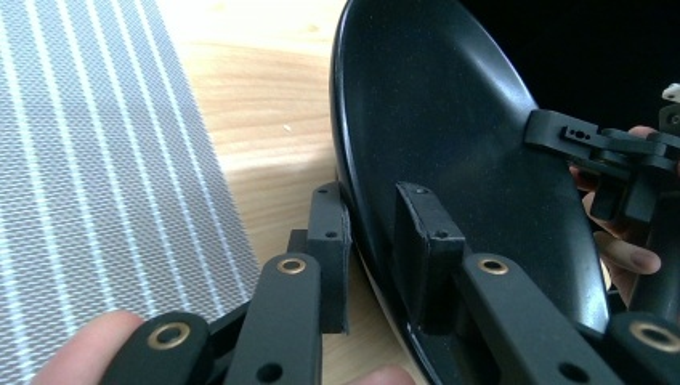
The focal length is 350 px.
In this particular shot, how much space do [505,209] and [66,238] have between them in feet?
0.71

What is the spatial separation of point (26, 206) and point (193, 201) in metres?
0.06

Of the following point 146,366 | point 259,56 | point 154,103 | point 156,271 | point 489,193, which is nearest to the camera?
point 146,366

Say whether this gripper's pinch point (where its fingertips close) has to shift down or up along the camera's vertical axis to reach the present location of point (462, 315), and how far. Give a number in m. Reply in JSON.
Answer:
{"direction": "down", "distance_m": 0.018}

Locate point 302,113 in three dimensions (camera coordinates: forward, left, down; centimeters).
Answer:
(24.8, 2.7, -5.7)

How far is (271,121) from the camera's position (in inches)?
8.91

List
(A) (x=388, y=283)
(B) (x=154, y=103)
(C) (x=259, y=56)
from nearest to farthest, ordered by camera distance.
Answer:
(A) (x=388, y=283), (B) (x=154, y=103), (C) (x=259, y=56)

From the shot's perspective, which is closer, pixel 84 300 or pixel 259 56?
pixel 84 300

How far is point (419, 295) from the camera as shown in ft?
0.26

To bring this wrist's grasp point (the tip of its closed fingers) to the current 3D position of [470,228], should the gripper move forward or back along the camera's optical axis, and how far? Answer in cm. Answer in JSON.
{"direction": "forward", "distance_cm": 7.1}

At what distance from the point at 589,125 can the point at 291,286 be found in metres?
0.23

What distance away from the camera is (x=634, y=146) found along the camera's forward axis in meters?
0.20

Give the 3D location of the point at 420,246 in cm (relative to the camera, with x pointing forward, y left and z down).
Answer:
(7.8, -1.8, 1.2)

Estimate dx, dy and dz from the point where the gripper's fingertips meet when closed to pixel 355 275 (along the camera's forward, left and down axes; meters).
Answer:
(0.097, 0.001, 0.042)

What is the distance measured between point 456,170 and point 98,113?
0.18 m

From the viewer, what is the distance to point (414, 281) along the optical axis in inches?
3.26

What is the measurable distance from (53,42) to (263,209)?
0.13 meters

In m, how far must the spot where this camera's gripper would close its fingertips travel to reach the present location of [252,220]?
0.09

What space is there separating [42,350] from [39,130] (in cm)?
8.8

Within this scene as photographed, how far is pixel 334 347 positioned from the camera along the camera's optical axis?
18.2 centimetres

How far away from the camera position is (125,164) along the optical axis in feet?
0.52

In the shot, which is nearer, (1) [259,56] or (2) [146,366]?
(2) [146,366]

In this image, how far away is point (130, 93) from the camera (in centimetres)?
17.6

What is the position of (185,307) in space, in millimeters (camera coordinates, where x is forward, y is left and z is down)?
(146, 65, 48)

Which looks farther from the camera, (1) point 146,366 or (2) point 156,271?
(2) point 156,271

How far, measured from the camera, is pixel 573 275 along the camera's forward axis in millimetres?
200

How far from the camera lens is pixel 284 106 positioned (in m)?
0.24
